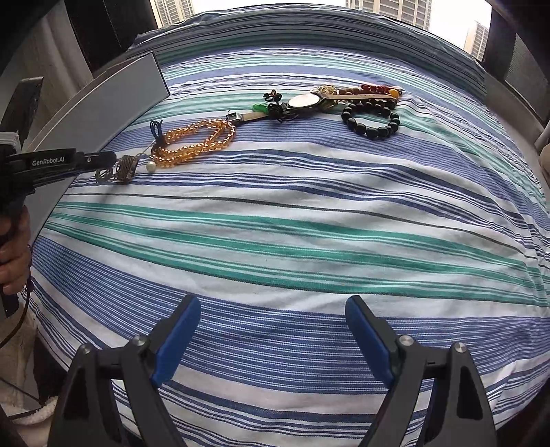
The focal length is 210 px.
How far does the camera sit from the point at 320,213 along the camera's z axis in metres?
0.148

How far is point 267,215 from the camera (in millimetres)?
153

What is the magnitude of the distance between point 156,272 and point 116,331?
63 mm

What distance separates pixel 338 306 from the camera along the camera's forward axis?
12.0 cm

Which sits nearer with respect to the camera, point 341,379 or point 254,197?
point 341,379

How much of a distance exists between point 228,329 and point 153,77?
37.7 centimetres

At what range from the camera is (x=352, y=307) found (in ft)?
0.327

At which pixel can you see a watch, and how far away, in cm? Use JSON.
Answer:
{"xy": [304, 100], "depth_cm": 20.0}

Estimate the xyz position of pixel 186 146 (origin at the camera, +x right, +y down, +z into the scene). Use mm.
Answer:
(-83, -89, 181)

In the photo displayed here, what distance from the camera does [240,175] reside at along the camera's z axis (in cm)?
17.0

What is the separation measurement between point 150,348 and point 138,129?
0.311 metres

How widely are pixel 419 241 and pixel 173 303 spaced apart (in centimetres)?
18.3

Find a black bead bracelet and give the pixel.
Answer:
[371,120]

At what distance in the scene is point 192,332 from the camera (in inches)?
3.75

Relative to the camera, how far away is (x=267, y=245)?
0.142 m

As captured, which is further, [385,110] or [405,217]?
[385,110]

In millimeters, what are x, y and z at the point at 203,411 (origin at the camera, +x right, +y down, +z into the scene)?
(-43, 111, 95)

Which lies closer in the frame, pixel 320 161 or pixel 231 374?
pixel 231 374

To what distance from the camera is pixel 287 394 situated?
99 mm
